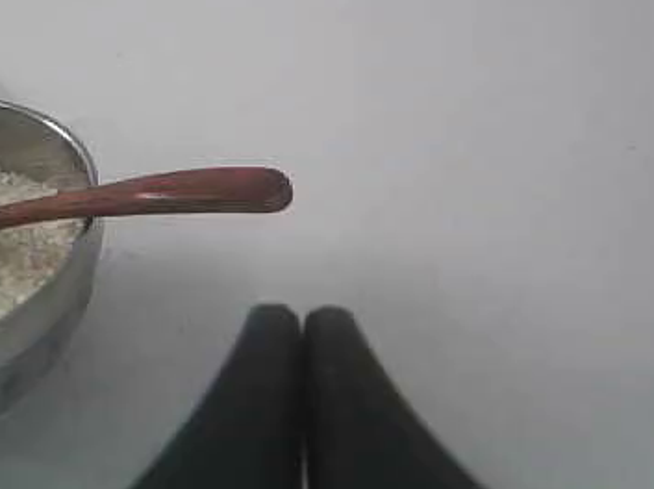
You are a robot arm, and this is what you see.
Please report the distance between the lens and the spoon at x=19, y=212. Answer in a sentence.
The spoon at x=19, y=212 sits about 11.8 inches away.
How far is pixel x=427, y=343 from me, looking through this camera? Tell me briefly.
About 13.6 inches from the camera.
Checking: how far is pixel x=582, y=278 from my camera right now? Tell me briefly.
Approximately 14.8 inches.
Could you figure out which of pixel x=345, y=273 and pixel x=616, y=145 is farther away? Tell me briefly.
Pixel x=616, y=145.
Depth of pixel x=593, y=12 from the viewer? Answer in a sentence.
The camera is 21.9 inches from pixel x=593, y=12.
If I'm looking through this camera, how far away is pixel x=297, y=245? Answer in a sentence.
It's about 14.9 inches away.
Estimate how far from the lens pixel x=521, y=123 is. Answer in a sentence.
It's about 18.1 inches away.
